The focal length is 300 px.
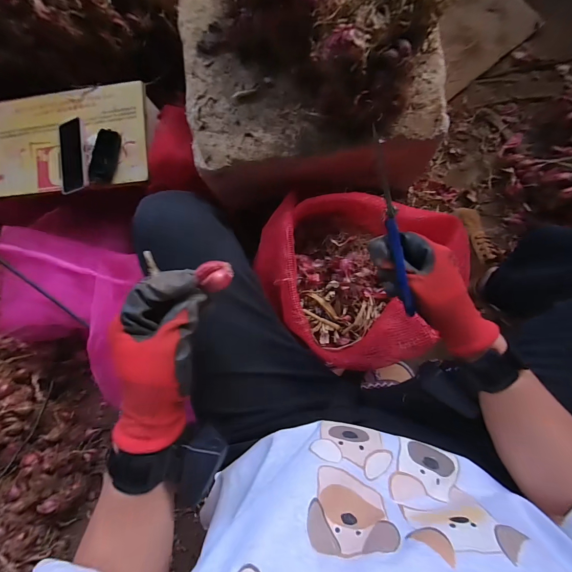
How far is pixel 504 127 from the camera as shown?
82.4cm

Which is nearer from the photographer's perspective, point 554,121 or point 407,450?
point 407,450

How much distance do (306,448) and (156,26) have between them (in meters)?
1.012

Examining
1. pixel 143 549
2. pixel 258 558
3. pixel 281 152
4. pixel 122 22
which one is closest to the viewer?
pixel 258 558

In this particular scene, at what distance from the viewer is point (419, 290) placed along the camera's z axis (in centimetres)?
32.2

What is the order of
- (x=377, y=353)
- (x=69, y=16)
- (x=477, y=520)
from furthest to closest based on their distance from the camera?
(x=69, y=16), (x=377, y=353), (x=477, y=520)

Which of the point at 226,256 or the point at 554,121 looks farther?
the point at 554,121

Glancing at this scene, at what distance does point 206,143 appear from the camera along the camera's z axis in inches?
21.82

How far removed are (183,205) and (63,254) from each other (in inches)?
23.94

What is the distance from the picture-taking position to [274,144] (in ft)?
1.774

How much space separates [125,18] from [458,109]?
89.7 cm

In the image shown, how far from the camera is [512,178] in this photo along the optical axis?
2.632 feet

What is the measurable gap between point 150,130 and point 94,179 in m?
0.175

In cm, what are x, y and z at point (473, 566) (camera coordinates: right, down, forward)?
(11.7, 17.4, 18.8)

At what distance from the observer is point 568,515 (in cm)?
27.6

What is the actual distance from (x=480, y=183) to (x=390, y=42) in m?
0.587

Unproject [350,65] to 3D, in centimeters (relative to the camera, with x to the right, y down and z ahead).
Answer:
(8.5, -29.2, 40.1)

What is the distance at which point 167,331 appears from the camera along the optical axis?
0.253 metres

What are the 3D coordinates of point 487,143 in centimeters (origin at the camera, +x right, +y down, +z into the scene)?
(55.8, -39.4, 84.2)

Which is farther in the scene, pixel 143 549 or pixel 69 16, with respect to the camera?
pixel 69 16

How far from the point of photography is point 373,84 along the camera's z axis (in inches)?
16.60

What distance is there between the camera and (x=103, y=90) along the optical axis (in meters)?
0.722
